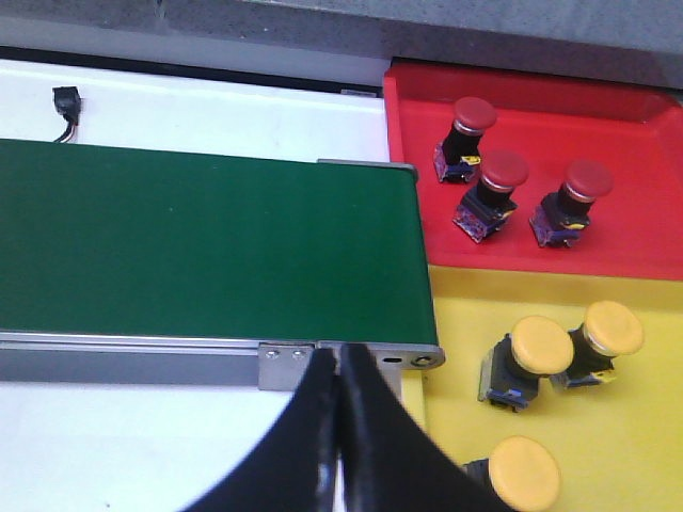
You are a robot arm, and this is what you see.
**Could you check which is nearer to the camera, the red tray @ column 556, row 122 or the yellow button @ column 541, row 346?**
yellow button

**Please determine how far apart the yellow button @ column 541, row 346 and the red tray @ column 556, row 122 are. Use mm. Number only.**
336

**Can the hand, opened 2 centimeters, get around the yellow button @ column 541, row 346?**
no

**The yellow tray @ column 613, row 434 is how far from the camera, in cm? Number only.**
36.8

